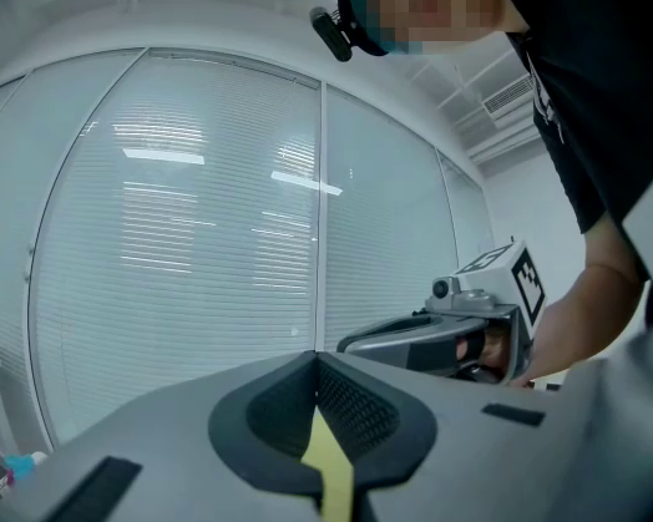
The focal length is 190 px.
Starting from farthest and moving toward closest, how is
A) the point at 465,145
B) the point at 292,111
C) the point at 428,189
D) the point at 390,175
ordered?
the point at 465,145 > the point at 428,189 > the point at 390,175 > the point at 292,111

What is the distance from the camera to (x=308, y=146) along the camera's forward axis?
2.694 feet

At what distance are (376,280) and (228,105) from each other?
1096 mm

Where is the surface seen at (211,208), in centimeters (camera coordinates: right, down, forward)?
(-40.5, -18.6, 58.2)

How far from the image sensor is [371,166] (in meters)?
1.006

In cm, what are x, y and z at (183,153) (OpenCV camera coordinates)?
(-54.6, -41.7, 55.4)

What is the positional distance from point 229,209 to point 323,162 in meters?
0.498

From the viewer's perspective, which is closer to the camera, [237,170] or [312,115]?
[237,170]

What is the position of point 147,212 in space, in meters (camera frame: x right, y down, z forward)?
(-0.605, -0.166, 0.474)

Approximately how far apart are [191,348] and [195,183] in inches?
22.49

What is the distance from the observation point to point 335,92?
0.986 metres

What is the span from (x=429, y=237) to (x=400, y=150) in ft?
2.151

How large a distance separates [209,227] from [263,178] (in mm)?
287

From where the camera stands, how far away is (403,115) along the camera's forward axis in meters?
1.319

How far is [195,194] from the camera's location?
0.560m

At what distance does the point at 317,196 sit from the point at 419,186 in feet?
2.768

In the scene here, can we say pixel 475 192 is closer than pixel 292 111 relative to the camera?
No

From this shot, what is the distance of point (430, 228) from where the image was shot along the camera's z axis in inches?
45.81

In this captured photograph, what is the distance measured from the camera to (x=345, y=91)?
1.007 m

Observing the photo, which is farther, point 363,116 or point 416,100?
point 416,100

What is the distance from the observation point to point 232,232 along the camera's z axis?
606 millimetres

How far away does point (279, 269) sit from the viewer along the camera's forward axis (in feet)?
2.174

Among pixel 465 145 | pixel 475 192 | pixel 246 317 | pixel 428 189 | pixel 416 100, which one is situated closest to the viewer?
pixel 246 317
